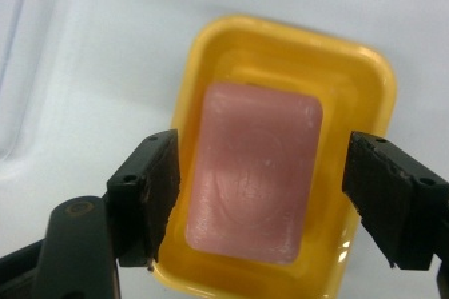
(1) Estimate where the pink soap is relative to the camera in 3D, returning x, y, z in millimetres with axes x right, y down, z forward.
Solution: 11, -7, 123
